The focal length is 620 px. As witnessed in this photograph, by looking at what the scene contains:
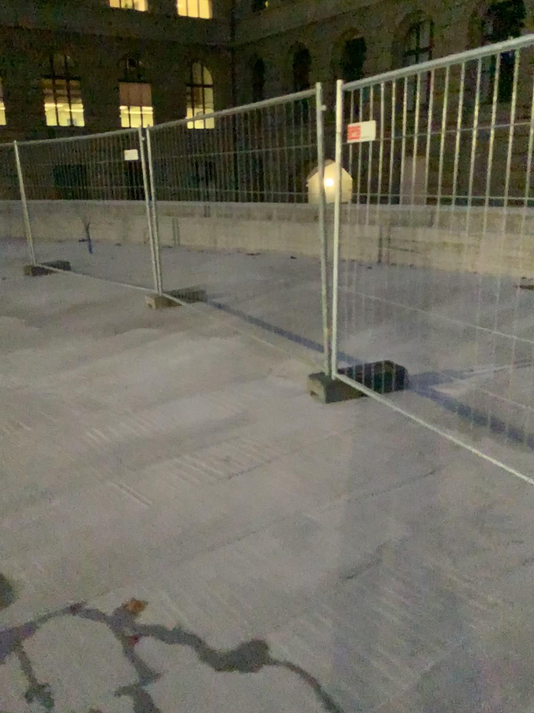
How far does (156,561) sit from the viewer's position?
250cm

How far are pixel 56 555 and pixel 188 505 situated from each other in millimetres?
632

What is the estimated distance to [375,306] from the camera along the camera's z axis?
3.65 metres

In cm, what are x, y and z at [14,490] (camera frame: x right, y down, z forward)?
(-125, 66, 309)

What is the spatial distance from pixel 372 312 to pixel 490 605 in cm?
188

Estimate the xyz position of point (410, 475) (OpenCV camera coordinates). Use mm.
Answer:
(718, 593, 3129)

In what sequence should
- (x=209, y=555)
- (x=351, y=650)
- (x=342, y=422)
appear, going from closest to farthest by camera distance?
(x=351, y=650), (x=209, y=555), (x=342, y=422)

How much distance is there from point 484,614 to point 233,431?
1899 mm

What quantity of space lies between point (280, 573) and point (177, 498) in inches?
29.8

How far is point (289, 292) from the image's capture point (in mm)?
4592

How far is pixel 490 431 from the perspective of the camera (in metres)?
3.62

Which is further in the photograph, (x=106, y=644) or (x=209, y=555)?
(x=209, y=555)

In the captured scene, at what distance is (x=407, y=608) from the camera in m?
2.19

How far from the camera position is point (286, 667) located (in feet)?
6.42

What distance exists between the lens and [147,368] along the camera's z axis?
4813 millimetres

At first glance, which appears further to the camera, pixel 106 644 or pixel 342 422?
pixel 342 422

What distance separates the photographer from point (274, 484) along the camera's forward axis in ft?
10.2

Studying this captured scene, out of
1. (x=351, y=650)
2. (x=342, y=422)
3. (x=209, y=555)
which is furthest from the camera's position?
(x=342, y=422)

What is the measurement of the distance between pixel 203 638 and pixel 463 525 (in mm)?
1216

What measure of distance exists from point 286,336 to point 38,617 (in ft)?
9.64

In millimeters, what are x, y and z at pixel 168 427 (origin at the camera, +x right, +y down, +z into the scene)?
(-600, 435, 3794)

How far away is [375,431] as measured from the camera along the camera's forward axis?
12.1ft

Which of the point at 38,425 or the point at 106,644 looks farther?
the point at 38,425
